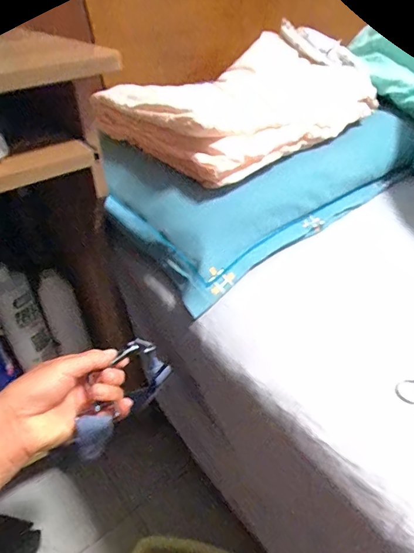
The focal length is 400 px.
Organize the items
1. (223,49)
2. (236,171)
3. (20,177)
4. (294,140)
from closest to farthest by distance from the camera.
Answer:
1. (20,177)
2. (236,171)
3. (294,140)
4. (223,49)

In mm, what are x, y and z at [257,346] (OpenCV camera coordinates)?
(54, 76, 429)

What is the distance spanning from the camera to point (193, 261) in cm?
47.8

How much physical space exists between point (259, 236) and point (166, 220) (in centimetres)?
12.5

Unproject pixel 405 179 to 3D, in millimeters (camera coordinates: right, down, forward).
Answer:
(364, -178, 728)

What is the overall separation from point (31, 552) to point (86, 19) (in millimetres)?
816

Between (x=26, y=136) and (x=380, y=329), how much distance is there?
0.433 m

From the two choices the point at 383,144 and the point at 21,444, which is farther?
the point at 383,144

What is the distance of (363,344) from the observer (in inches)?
16.25

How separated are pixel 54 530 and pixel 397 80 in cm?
105.7

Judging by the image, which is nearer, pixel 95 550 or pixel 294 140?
pixel 294 140

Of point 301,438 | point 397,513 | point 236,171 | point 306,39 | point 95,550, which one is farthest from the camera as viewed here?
point 306,39

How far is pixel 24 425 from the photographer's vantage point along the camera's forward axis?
31.6cm

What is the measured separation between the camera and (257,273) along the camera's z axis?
0.505 metres

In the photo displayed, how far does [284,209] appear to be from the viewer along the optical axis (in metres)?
0.569

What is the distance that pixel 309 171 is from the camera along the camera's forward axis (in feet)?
1.995

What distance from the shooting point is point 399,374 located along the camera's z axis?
15.03 inches

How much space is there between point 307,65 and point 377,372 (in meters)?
0.649

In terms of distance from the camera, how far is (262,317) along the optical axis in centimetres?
45.5

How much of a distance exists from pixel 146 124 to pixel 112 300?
1.172ft

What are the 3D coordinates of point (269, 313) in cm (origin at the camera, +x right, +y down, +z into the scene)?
(7.2, 4.2, 45.8)

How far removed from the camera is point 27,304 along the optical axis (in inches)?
29.58

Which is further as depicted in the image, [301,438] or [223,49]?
[223,49]
